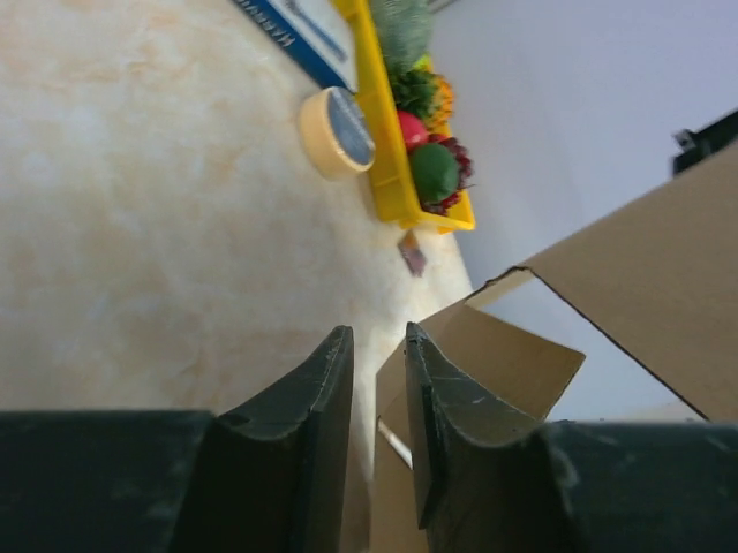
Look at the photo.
Depth-wise, the spot at (505, 137) exceeds the spot at (107, 446) by 82.8 cm.
With the spot at (637, 437) set to zero depth, the spot at (92, 44) sits at 28.1 cm.
From the camera's viewpoint, the closer of the spot at (366, 289) and the spot at (77, 386) is the spot at (77, 386).
The straight-line distance between the spot at (331, 202) and the spot at (366, 289) is 11.2 cm.
The spot at (331, 202) lies at roughly 52.9 cm from the camera.
